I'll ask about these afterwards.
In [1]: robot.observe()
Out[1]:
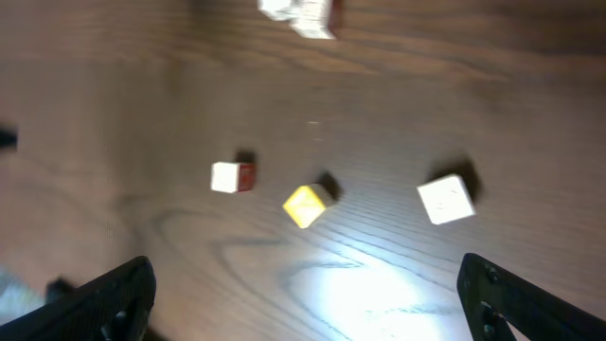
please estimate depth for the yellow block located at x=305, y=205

281 mm

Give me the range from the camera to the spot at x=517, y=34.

231 mm

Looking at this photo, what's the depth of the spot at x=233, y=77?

357 mm

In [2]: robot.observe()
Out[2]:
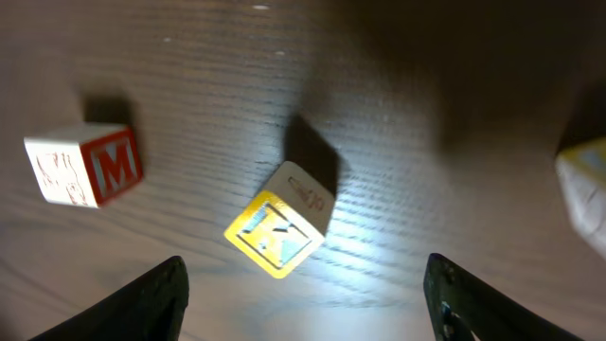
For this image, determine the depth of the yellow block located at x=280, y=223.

111 mm

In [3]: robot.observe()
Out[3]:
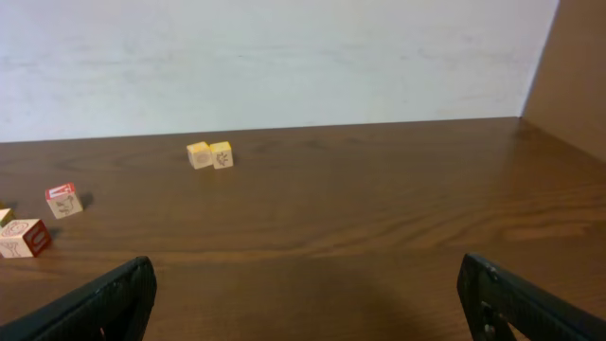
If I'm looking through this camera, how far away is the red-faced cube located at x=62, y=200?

369 mm

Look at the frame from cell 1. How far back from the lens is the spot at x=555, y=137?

221 mm

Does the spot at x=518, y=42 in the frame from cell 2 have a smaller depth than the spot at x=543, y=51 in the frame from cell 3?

Yes

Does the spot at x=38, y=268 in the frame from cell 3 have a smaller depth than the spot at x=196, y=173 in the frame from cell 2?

No

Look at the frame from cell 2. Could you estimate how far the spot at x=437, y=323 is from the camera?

87 mm

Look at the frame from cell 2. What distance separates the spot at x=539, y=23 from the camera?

96 mm

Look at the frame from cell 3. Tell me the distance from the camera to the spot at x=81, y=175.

464 mm

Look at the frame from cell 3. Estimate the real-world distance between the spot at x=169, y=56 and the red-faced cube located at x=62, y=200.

277 mm

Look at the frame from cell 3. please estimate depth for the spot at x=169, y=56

512 mm

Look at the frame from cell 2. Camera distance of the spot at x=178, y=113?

140 mm

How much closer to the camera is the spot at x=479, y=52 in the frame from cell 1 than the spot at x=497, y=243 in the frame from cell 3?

78 mm

